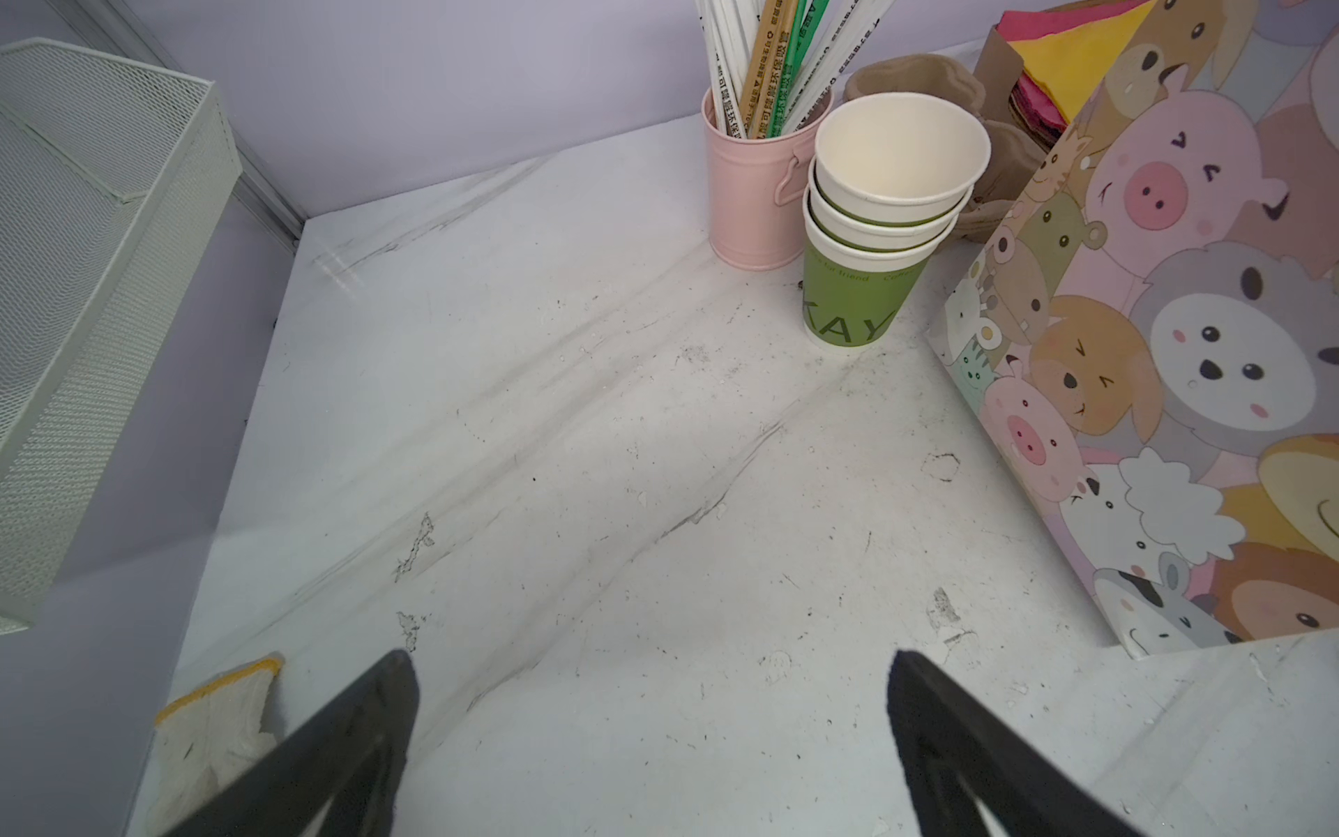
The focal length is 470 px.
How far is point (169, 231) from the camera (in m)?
0.29
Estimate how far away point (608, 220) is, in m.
0.48
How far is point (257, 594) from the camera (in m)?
0.35
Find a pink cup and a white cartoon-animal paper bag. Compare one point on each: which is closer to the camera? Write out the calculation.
Pink cup: at (755, 169), depth ≈ 33.8 cm
White cartoon-animal paper bag: at (1132, 335), depth ≈ 20.7 cm
Compare the depths: 20.7 < 33.8
Answer: white cartoon-animal paper bag
